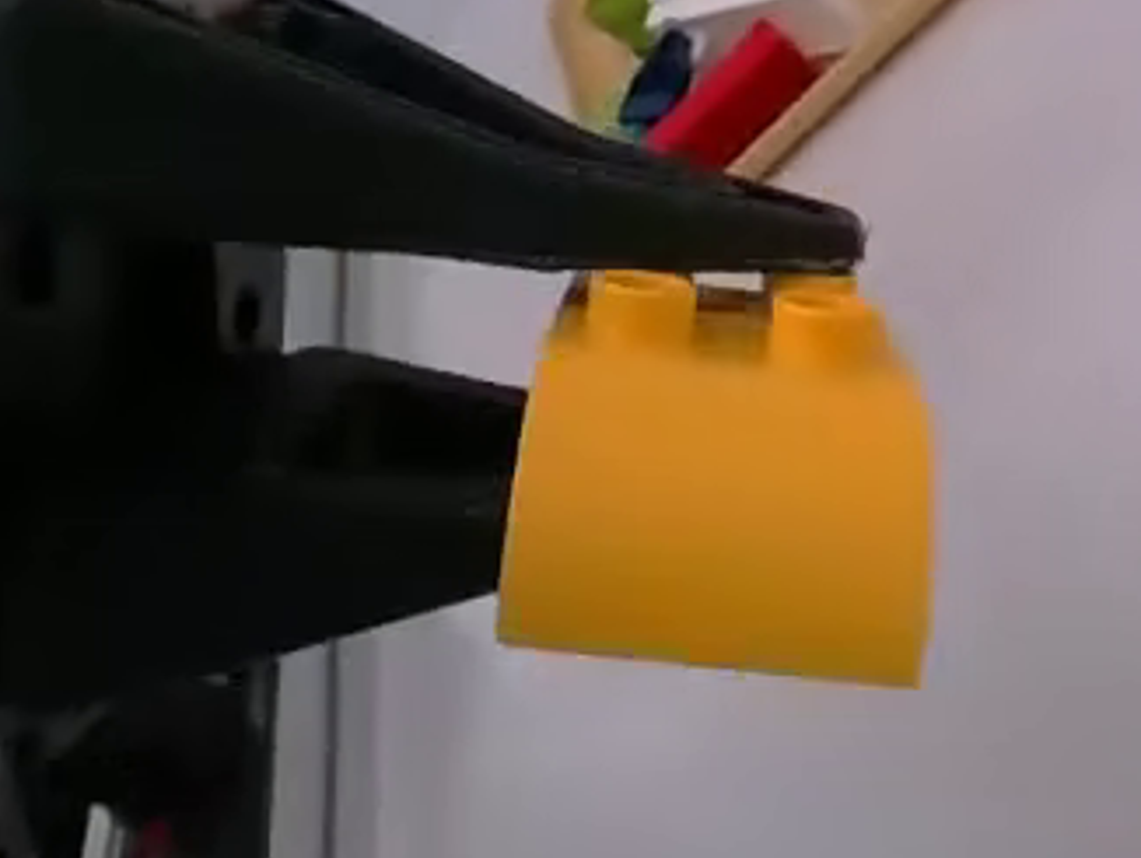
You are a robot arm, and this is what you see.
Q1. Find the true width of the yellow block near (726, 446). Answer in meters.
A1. 0.033 meters.

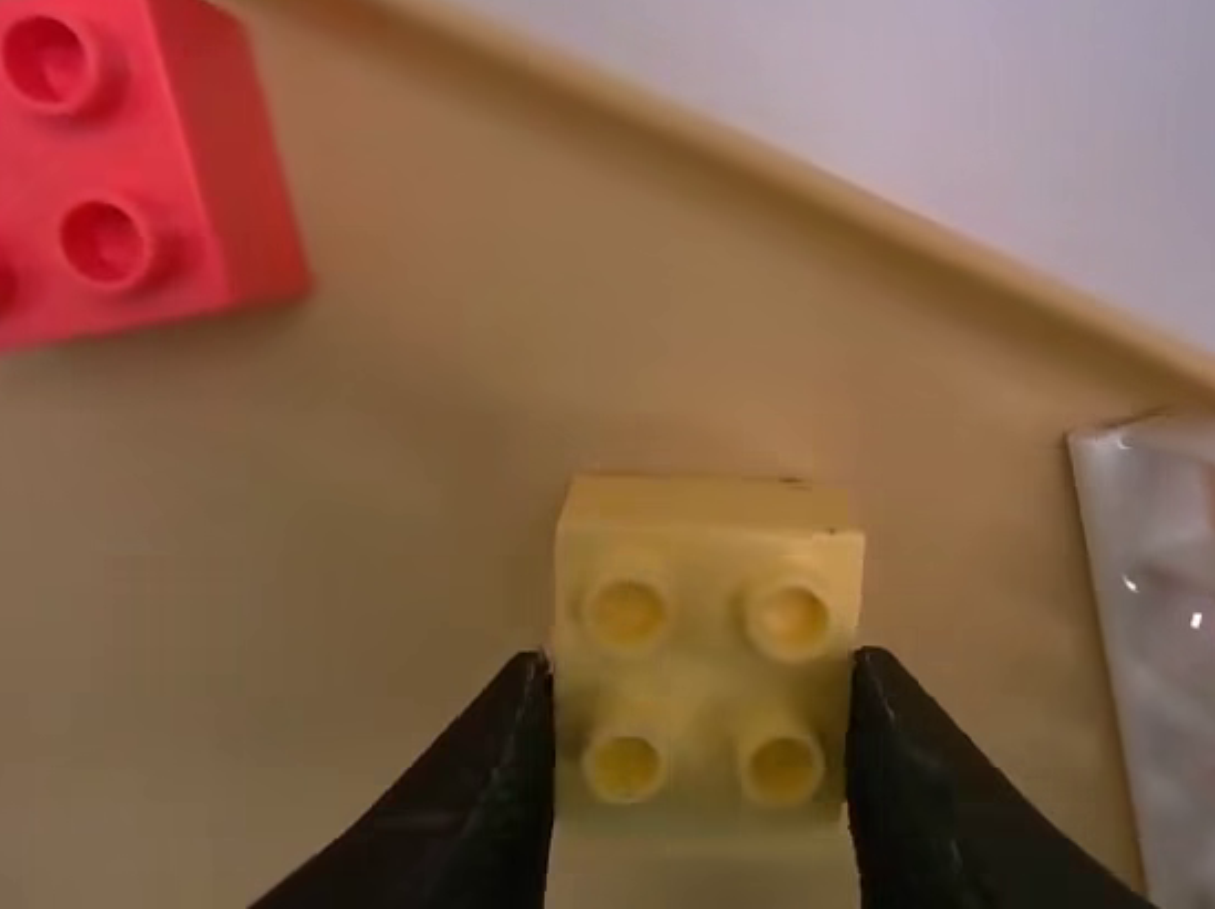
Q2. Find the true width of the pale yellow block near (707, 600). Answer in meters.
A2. 0.031 meters.

